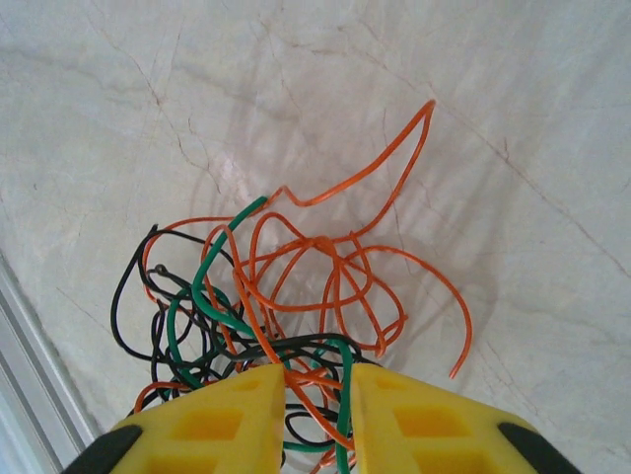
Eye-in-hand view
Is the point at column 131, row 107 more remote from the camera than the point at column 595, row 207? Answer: Yes.
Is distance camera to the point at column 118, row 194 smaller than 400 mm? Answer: Yes.
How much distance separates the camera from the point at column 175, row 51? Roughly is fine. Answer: 169 mm.
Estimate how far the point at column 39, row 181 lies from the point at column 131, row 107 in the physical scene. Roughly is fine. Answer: 78 mm.
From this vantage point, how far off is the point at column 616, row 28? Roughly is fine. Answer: 114 mm.
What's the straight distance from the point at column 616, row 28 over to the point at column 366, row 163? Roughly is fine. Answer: 84 mm.
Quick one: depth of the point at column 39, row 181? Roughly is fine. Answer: 212 mm.
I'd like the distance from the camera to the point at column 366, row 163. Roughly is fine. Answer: 146 mm.
